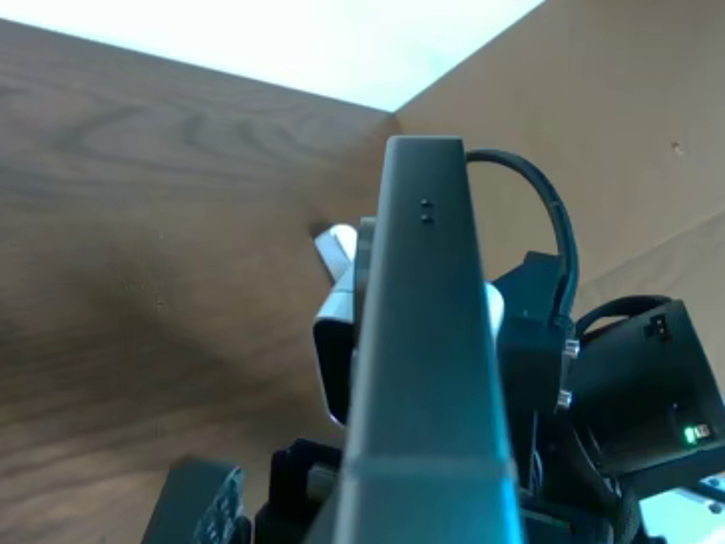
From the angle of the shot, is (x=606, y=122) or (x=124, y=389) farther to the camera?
(x=606, y=122)

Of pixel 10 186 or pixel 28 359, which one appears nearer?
pixel 28 359

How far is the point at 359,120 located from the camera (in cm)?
99.0

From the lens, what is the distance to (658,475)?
224mm

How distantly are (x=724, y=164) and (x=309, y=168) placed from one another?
555 millimetres

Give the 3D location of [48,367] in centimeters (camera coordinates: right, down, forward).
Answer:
(-18.4, 5.7, 40.0)

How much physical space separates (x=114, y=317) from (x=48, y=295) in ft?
0.148

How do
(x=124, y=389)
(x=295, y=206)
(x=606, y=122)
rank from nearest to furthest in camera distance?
(x=124, y=389)
(x=295, y=206)
(x=606, y=122)

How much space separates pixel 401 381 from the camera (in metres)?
0.080

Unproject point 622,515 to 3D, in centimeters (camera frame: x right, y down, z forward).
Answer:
(9.8, 9.2, 23.3)

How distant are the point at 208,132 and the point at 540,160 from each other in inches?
20.36

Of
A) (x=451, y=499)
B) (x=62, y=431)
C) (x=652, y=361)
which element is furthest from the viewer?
(x=62, y=431)

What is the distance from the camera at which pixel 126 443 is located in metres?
0.414

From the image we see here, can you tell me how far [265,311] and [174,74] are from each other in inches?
10.28

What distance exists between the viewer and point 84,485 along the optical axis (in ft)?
1.245

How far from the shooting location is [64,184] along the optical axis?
48.2 cm

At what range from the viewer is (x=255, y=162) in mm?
703

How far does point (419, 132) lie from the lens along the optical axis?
3.568 feet

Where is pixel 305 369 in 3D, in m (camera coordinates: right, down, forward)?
(-0.049, 0.088, 0.590)

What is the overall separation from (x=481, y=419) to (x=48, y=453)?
363 mm

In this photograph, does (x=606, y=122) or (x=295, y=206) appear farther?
(x=606, y=122)

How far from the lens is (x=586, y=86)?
0.920 m

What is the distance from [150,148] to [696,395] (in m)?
0.491
